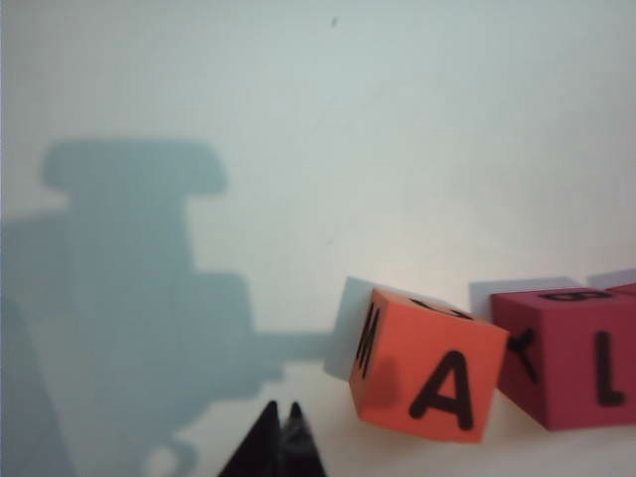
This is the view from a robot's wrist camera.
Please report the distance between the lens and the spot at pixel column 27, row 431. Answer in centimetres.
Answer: 22.7
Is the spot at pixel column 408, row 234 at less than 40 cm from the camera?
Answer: Yes
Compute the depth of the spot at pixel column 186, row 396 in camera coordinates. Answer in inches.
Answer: 9.0
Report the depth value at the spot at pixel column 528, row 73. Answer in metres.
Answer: 0.239
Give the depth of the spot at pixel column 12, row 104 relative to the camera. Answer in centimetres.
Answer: 23.2
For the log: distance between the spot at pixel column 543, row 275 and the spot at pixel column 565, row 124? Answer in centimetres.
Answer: 8.0
